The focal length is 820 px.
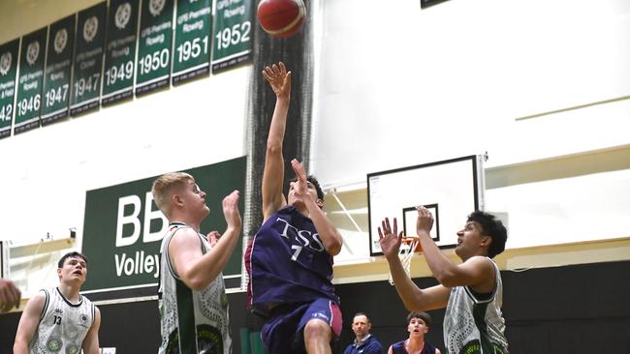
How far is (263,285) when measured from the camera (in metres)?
4.77

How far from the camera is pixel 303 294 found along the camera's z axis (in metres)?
4.71

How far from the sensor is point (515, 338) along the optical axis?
8.45 m

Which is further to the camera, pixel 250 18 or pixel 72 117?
pixel 72 117

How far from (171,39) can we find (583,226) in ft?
25.3

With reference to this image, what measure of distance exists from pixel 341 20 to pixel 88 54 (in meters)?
5.83

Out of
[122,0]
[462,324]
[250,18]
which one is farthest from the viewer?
[122,0]

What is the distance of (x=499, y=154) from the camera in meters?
8.94

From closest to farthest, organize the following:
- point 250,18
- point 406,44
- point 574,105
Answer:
point 574,105 → point 406,44 → point 250,18

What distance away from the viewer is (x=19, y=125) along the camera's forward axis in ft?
51.4

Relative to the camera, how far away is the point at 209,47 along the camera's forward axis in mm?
12688

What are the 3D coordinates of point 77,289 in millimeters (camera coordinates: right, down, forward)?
(-2107, 1000, 7301)

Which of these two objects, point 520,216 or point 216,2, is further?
point 216,2

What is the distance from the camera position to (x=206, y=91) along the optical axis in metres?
12.6

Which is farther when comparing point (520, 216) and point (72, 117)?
point (72, 117)

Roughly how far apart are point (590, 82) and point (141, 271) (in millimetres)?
7300

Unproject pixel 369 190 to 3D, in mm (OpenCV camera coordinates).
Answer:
(646, 154, 9727)

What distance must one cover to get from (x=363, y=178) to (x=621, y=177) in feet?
10.4

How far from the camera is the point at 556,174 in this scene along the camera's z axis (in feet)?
27.9

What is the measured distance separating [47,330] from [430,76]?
17.1ft

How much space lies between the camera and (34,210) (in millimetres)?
14734

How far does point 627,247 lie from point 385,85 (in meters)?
3.62

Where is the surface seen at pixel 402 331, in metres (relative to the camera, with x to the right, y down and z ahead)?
(1.01, 1.77, 9.45)
